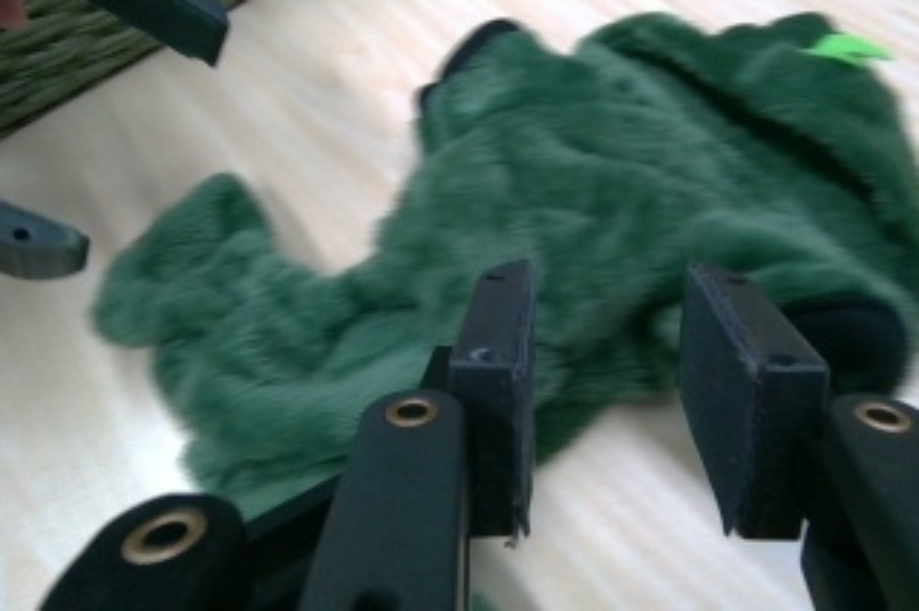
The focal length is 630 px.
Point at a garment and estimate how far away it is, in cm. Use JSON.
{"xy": [629, 165], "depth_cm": 16.9}
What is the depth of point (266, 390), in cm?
16.4
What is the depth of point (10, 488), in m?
0.191
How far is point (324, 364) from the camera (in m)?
0.175
